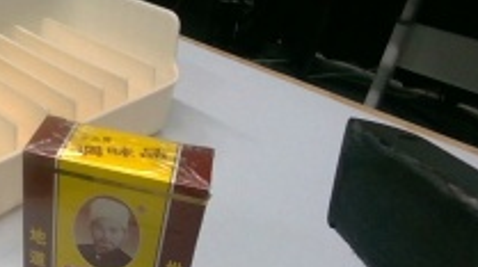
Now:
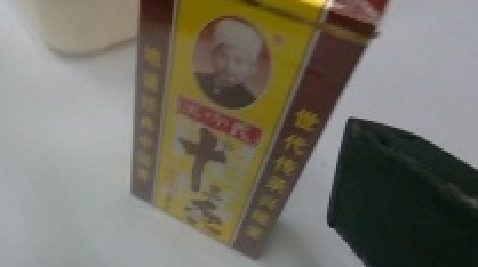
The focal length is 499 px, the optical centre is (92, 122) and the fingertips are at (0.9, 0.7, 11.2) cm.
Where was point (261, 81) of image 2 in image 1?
[134, 243]
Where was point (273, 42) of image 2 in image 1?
[138, 211]
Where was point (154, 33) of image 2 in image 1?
[37, 217]
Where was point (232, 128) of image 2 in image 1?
out of view
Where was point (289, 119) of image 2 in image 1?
out of view
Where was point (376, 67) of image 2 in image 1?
[210, 216]
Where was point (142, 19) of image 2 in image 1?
[27, 207]
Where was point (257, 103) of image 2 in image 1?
[133, 262]
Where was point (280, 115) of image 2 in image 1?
out of view
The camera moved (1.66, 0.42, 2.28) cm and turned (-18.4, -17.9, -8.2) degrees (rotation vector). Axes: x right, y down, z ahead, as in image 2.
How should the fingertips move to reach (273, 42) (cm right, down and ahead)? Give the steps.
In image 1: (138, 211)
Lens distortion: small
With the camera's turn undone = (138, 211) rotated by (18.4, 17.9, 8.2) degrees = (303, 67)
Disparity in x = 303 - 273 = 30 px
Pixels from centre = 303 - 92 = 211 px
Depth = (focal length × move right - pixels from centre × move ahead) / disparity = (499 × 1.66 - 211 × 2.28) / 30 = (828.34 - 481.08) / 30 = 347.26 / 30 = 11.6 cm
Right of the camera = (x - centre x) × depth / focal length = (273 - 92) × 11.6 / 499 = 4.2 cm
Down from the camera = (y - centre y) × depth / focal length = (42 - 122) × 11.6 / 499 = -1.9 cm
Offset = (right, down, depth) - fingertips = (4.2, -1.9, 11.6) - (0.9, 0.7, 11.2) = (3.3, -2.6, 0.4) cm
Would the fingertips close on that exact spot? no
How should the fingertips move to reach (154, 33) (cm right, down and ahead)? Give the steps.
In image 1: (37, 217)
Lens distortion: small
With the camera's turn undone = (37, 217) rotated by (18.4, 17.9, 8.2) degrees = (194, 57)
Disparity in x = 194 - 154 = 40 px
Pixels from centre = 194 - 92 = 102 px
Depth = (focal length × move right - pixels from centre × move ahead) / disparity = (499 × 1.66 - 102 × 2.28) / 40 = (828.34 - 232.56) / 40 = 595.78 / 40 = 14.9 cm
Right of the camera = (x - centre x) × depth / focal length = (154 - 92) × 14.9 / 499 = 1.9 cm
Down from the camera = (y - centre y) × depth / focal length = (33 - 122) × 14.9 / 499 = -2.7 cm
Offset = (right, down, depth) - fingertips = (1.9, -2.7, 14.9) - (0.9, 0.7, 11.2) = (1.0, -3.4, 3.7) cm
Would the fingertips close on that exact spot? no
